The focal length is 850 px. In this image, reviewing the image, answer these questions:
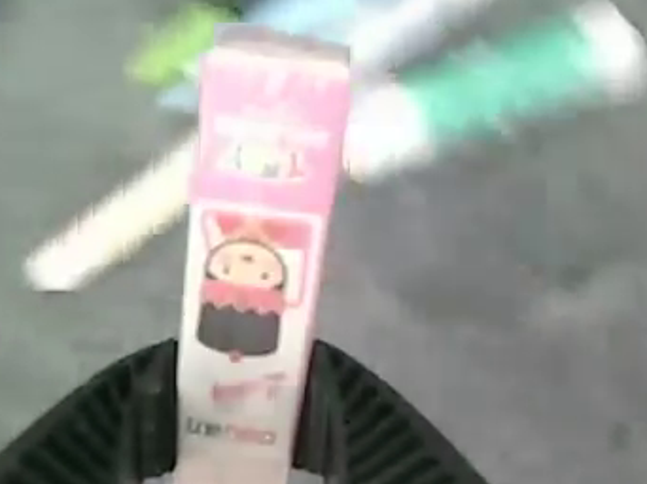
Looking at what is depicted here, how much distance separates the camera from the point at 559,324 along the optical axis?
24.9 centimetres

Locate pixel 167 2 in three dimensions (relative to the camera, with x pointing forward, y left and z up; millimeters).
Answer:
(216, 40, 61)

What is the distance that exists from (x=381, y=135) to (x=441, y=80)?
21 mm

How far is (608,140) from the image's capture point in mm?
242

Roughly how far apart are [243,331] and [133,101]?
12.2 cm

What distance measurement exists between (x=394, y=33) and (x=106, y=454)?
0.148m

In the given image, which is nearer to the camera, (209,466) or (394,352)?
(209,466)

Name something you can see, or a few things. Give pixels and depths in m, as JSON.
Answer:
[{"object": "small pink box", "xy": [246, 254], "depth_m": 0.108}]

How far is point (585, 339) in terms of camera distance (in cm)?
25.1

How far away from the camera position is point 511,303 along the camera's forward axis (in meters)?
0.245

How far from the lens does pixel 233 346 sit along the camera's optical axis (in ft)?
0.375

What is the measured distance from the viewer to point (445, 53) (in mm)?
230

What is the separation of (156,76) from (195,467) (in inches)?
4.77

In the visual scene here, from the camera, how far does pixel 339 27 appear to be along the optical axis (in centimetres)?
21.7

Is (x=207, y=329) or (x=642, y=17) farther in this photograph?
(x=642, y=17)

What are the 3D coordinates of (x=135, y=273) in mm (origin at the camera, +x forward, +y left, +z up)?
(227, 50, -8)

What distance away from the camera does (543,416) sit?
253 mm
